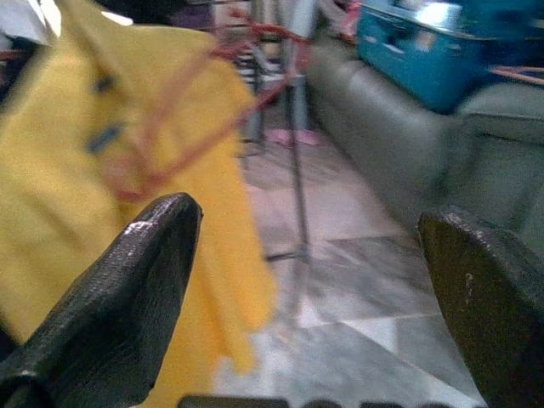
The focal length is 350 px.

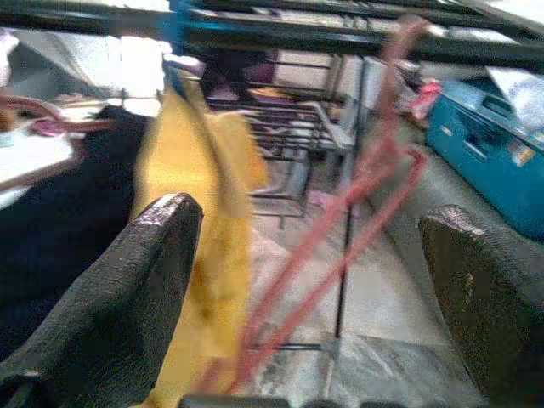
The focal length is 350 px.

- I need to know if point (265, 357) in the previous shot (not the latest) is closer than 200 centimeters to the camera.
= yes
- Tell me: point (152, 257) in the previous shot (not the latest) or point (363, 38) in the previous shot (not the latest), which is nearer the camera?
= point (152, 257) in the previous shot (not the latest)
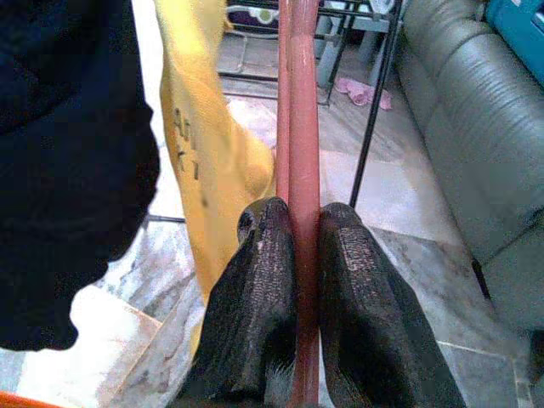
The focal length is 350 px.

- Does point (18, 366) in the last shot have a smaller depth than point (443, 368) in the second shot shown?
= yes
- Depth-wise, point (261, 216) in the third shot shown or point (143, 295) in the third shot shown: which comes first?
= point (261, 216) in the third shot shown
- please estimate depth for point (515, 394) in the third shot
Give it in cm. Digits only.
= 85.2
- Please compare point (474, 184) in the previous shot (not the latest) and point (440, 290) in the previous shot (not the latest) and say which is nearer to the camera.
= point (440, 290) in the previous shot (not the latest)
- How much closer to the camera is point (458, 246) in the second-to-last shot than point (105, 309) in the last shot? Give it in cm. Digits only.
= 76.3
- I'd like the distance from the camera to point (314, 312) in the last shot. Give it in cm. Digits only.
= 8.4
